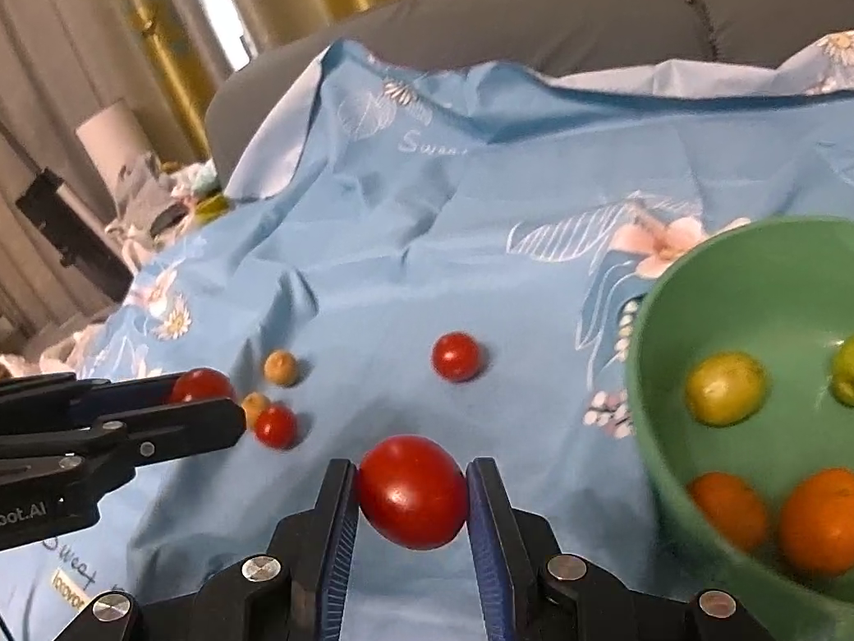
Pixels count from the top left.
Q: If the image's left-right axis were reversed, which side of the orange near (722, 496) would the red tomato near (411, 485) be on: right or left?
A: Right
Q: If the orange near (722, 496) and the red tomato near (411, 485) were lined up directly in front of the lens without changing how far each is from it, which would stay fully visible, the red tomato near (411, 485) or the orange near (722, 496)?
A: The red tomato
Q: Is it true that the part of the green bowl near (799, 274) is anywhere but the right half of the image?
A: No
